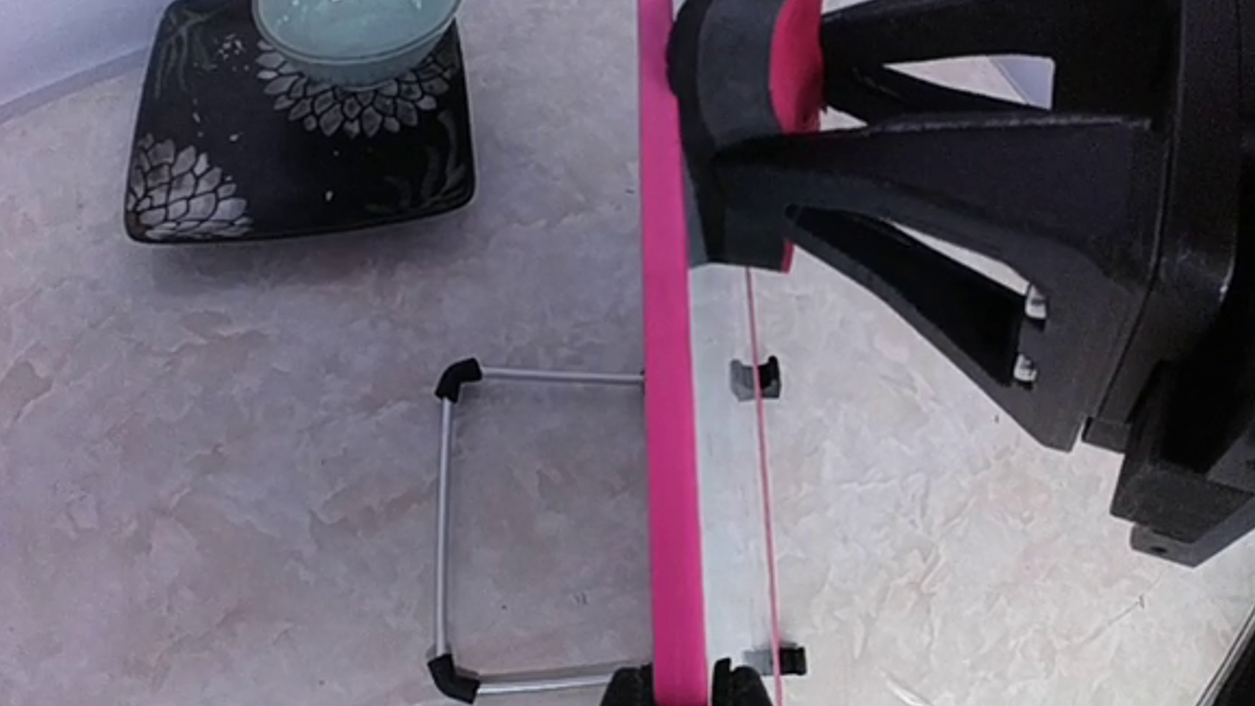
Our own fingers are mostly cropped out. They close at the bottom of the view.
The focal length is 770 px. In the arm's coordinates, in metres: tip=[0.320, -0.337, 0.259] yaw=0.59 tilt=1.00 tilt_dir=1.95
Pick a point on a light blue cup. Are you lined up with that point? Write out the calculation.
Light blue cup: pixel (357, 1)
Spot straight below the gripper: (684, 698)
Offset right in the image ≈ -0.133 m
Offset up in the image ≈ 0.366 m
Image right, in the arm's axes = (cos(yaw), sin(yaw)) = (cos(0.59), sin(0.59)) = (0.831, 0.556)
Image up, in the arm's axes = (-sin(yaw), cos(yaw)) = (-0.556, 0.831)
Move = offset right * image right + offset up * image up = -0.133 * (0.831, 0.556) + 0.366 * (-0.556, 0.831) = (-0.314, 0.230) m
Goal = tip + move = (0.320, -0.337) + (-0.314, 0.230) = (0.006, -0.107) m
Distance to move = sqrt((-0.314)^2 + 0.230^2) = 0.389 m
Lined up (within 0.02 m)? 0.389 >= 0.02, so no
